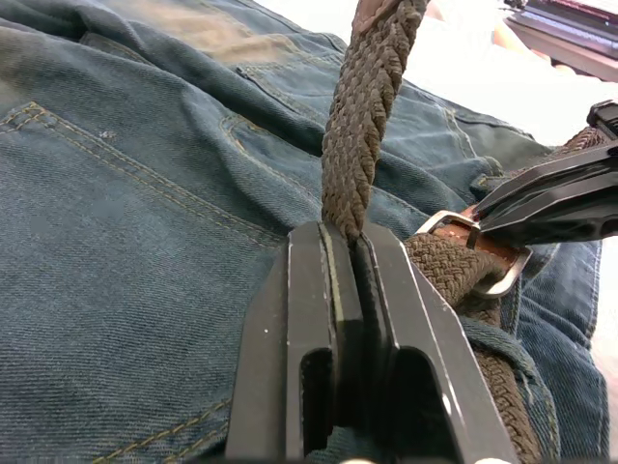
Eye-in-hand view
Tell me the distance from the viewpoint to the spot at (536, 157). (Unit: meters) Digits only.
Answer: 0.28
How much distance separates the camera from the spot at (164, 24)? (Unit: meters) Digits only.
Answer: 0.34
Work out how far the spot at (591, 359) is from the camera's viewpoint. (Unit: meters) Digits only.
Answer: 0.17
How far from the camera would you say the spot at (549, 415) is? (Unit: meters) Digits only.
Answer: 0.13
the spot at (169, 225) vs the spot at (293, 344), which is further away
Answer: spot at (169, 225)
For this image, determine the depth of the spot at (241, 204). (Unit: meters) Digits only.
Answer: 0.18
